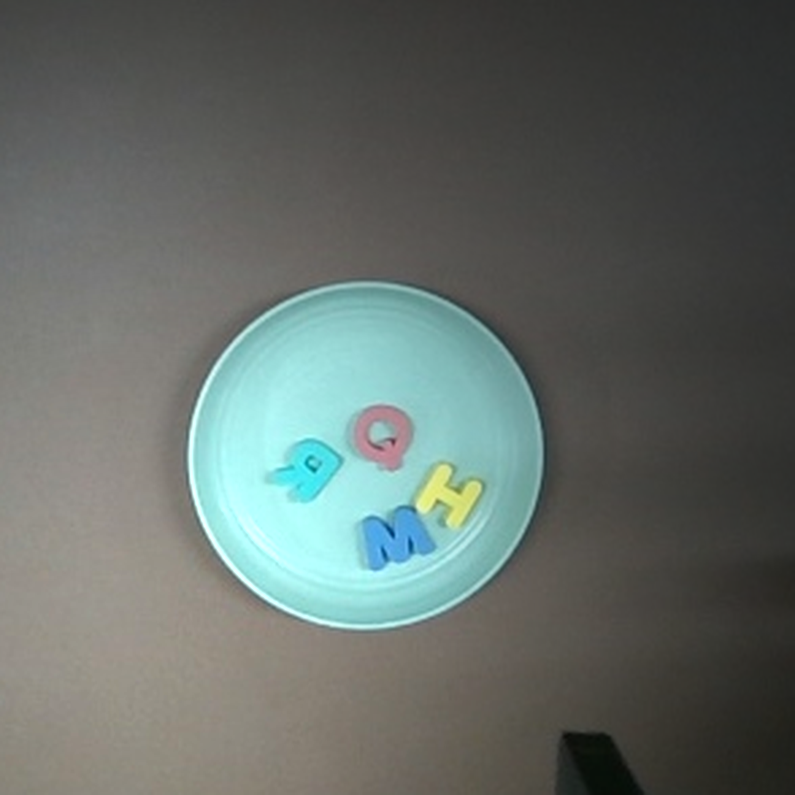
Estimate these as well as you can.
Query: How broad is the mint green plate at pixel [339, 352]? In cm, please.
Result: 20.0
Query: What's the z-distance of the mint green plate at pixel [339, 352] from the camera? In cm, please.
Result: 60.1
